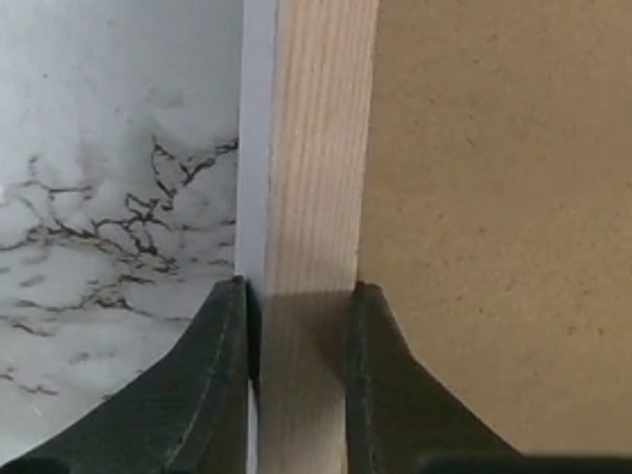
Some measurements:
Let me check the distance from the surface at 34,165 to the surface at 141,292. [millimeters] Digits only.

35

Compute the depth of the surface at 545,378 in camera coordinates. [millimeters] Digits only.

183

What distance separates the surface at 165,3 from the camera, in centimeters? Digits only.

17.7

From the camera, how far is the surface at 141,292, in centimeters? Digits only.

19.4

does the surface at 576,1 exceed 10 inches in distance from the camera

No.

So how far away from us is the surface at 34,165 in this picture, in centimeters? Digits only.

18.1

